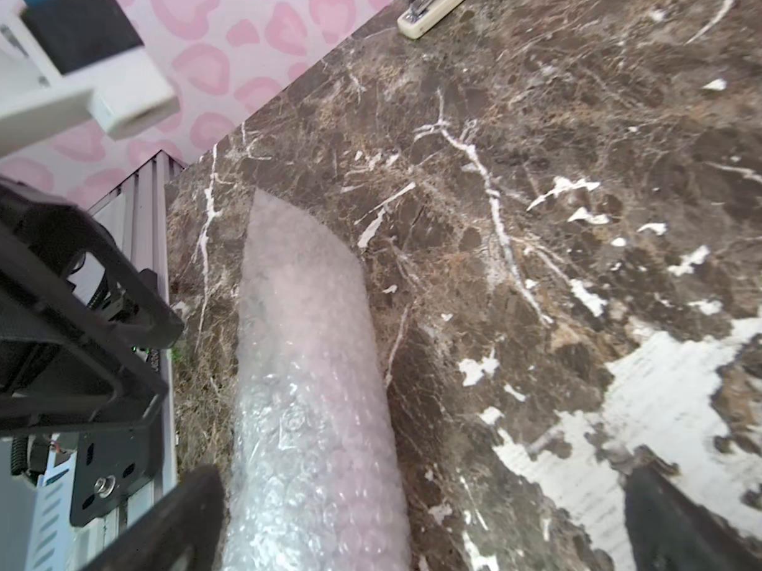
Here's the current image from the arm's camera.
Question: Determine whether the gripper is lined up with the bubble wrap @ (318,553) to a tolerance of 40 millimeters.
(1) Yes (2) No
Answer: 2

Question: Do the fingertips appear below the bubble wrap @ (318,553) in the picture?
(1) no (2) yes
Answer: 1

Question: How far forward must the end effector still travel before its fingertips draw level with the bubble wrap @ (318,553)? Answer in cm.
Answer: 2.7 centimeters.

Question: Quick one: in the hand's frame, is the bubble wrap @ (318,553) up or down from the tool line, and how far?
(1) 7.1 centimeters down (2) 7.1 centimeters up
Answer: 1

